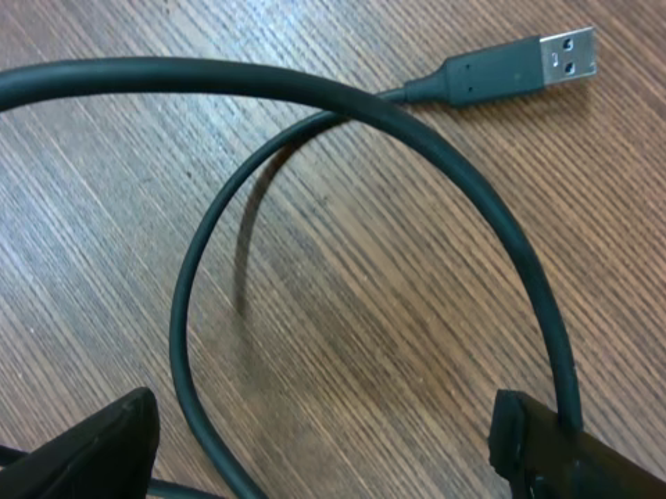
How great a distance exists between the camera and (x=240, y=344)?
0.137 meters

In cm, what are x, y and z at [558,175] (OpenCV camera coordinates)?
(6.5, -2.1, 13.0)

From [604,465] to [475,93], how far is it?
102 millimetres

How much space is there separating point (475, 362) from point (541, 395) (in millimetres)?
20

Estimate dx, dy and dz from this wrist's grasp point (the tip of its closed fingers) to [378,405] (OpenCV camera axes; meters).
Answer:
(0.014, 0.011, 0.036)

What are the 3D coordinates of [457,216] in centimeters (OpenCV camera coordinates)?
(3.6, -1.0, 13.2)

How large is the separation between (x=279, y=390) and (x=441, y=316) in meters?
0.053

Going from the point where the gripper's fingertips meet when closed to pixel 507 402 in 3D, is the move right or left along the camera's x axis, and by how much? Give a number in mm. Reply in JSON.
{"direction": "right", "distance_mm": 37}

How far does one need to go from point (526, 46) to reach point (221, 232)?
0.104m

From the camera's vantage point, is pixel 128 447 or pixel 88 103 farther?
pixel 88 103

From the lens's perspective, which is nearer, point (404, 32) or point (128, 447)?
point (128, 447)

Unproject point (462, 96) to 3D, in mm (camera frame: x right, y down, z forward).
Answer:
(38, -45, 131)

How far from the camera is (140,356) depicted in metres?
0.141

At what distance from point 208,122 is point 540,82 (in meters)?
0.100

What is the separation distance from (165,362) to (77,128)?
8.3 cm

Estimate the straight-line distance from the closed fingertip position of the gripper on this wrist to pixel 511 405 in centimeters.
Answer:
3.7

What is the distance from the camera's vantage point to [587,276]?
0.127 m

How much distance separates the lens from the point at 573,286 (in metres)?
0.127

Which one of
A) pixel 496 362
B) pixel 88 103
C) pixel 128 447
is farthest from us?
pixel 88 103

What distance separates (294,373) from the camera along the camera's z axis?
135 millimetres

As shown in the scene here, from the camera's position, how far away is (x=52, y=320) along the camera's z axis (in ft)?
0.476

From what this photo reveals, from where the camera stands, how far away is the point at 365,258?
13.5cm

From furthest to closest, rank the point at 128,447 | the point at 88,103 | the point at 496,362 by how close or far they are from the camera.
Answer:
the point at 88,103 → the point at 496,362 → the point at 128,447

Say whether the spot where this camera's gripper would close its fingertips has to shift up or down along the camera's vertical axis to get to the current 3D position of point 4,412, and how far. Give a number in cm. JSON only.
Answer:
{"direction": "down", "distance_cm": 1.9}

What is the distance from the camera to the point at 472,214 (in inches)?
5.19

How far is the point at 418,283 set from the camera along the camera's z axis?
0.434 ft
